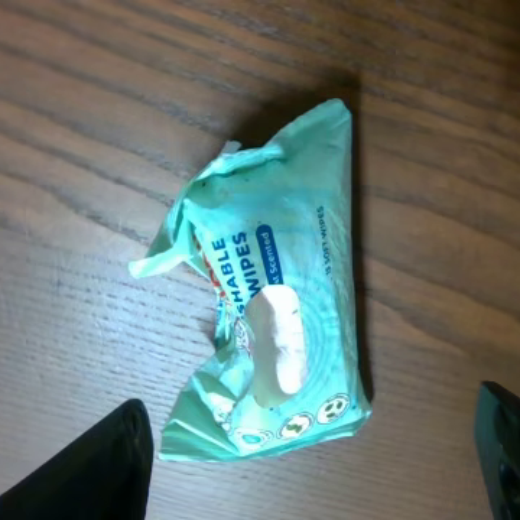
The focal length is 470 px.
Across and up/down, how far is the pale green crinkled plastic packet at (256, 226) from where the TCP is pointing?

About 1.2 cm left and 2.6 cm up.

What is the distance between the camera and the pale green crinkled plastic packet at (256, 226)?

Maybe 12.9 cm.

